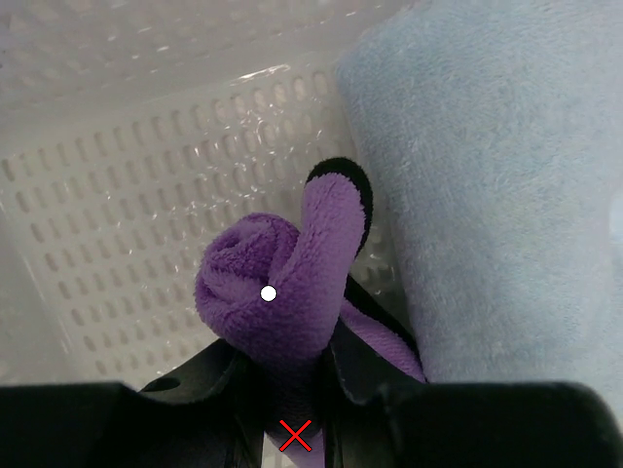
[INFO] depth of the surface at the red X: 10.8 cm.
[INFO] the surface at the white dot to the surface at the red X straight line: 4.8 cm.
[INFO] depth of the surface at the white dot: 8.8 cm.
